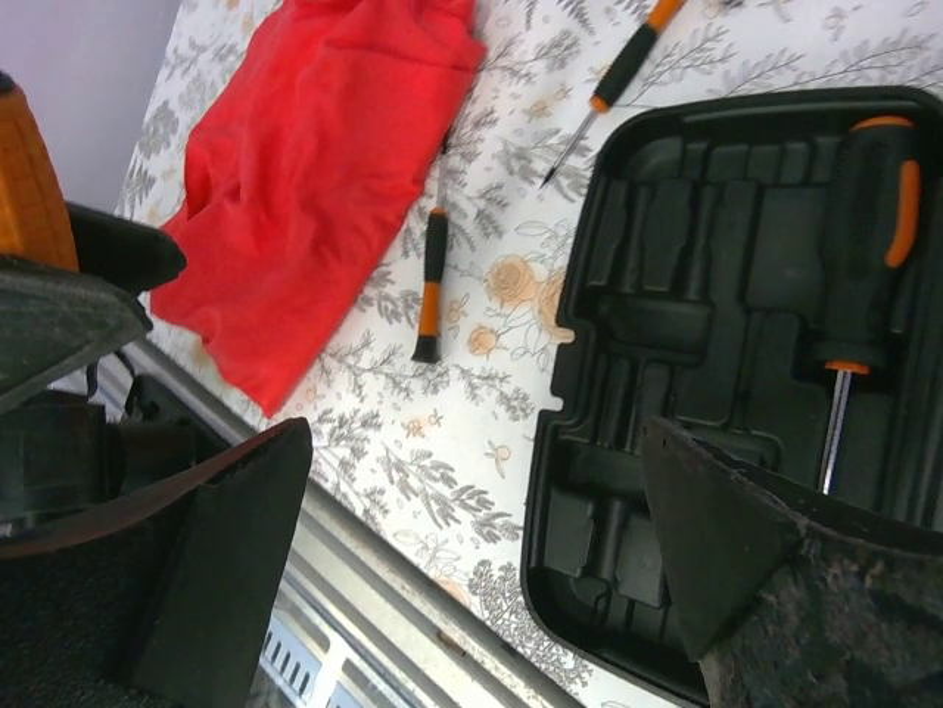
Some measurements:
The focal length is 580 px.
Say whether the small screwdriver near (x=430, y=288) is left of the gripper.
yes
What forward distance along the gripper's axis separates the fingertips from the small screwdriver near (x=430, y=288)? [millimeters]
Around 175 mm forward.
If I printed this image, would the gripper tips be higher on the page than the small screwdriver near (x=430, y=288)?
No.
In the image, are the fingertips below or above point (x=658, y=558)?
The fingertips appear above point (x=658, y=558) in the image.
